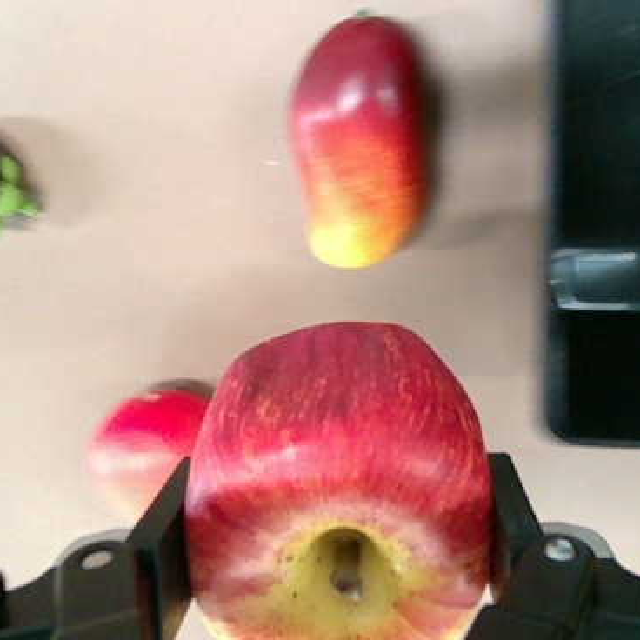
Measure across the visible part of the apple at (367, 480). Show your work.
Actual size ≈ 5.8 cm
Opposite edges: (188, 480), (489, 480)
Size in the image = 489 − 188 = 301 px
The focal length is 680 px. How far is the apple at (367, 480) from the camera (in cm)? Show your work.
Distance = focal length × actual size ÷ size in the image = 680 × 5.8 ÷ 301 = 13.1 cm
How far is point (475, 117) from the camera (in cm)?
33.2
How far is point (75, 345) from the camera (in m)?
0.432
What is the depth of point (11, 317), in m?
0.432
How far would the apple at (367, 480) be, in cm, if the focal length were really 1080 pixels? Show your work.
Distance = focal length × actual size ÷ size in the image = 1080 × 5.8 ÷ 301 = 20.8 cm
